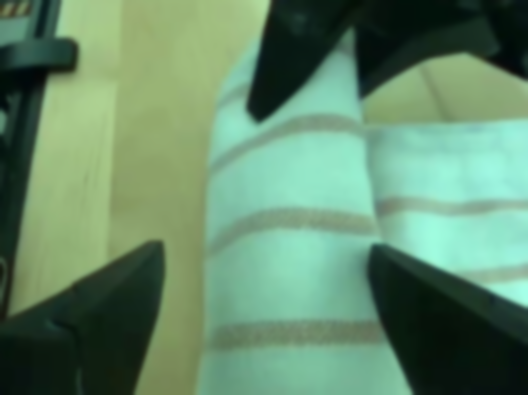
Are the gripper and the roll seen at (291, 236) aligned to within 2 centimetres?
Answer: yes
